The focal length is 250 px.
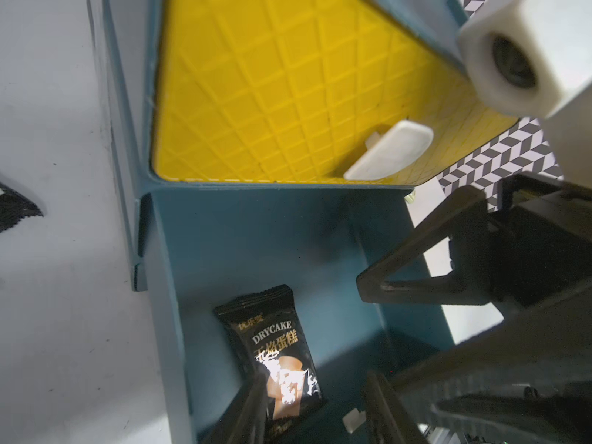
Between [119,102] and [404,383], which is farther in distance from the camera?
[404,383]

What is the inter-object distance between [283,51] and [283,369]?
177 mm

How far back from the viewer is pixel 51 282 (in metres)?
0.171

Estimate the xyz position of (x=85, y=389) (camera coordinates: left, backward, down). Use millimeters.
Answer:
(141, -161, 105)

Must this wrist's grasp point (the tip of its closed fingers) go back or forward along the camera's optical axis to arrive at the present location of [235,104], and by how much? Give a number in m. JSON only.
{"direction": "back", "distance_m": 0.030}

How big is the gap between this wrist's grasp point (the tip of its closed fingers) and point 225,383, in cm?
9.8

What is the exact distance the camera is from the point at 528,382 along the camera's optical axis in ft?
0.268

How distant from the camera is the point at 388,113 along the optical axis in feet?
0.286

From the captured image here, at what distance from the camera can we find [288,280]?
0.211 m

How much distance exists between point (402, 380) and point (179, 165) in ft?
0.368

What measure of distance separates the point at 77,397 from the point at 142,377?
0.037 meters

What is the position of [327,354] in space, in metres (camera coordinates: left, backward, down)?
(-0.027, -0.212, 0.107)

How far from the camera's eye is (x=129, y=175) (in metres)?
0.081

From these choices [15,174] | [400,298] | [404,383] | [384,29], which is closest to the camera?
[384,29]

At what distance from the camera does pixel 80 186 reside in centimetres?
20.3

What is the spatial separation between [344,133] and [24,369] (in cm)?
22.8

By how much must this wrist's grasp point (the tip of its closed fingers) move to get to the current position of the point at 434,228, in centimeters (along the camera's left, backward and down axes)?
(-7.8, -4.5, -4.9)

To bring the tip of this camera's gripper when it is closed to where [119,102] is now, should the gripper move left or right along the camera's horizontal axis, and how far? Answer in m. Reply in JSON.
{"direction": "left", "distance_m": 0.054}

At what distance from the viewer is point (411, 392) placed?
9.5 centimetres

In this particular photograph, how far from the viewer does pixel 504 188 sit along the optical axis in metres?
0.133

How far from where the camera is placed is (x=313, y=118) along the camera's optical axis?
0.077 metres

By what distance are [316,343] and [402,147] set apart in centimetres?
16.7

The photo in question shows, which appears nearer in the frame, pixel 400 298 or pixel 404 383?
pixel 404 383

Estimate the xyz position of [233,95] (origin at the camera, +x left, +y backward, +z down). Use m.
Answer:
(0.015, -0.061, -0.029)

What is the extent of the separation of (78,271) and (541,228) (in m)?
0.276

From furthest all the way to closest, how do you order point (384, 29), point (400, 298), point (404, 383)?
point (400, 298) → point (404, 383) → point (384, 29)

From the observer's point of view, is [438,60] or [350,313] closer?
[438,60]
